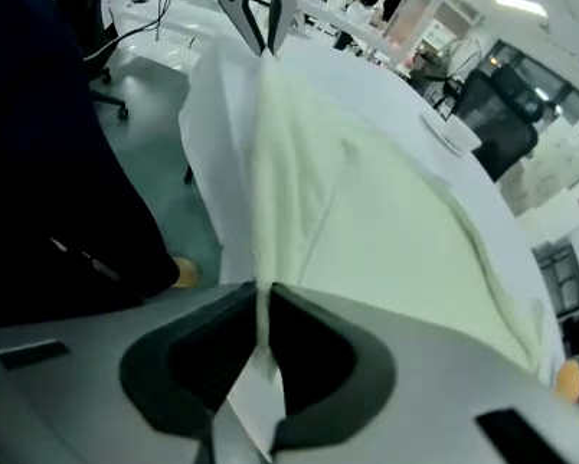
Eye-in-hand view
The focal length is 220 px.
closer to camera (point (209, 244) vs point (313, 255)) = point (313, 255)
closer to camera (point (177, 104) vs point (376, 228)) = point (376, 228)
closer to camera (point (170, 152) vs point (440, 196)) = point (440, 196)
